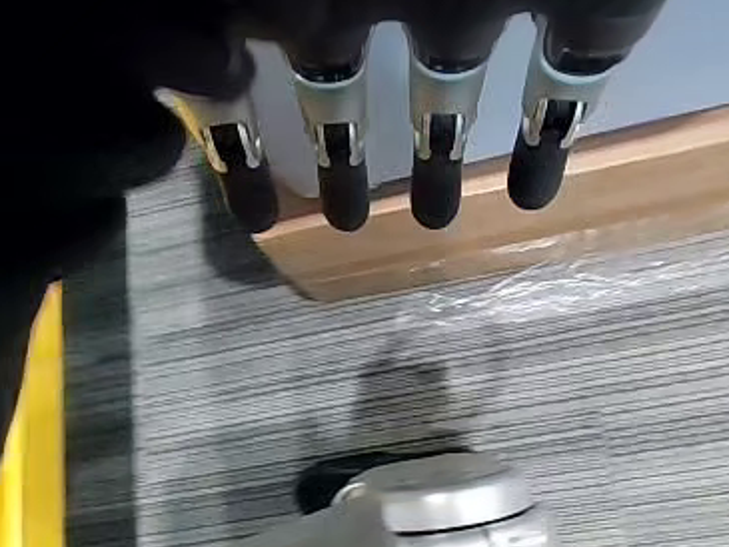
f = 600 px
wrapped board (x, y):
676,194
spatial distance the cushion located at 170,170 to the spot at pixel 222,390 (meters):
Cushion not visible.
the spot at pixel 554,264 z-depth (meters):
0.55
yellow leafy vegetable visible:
No.
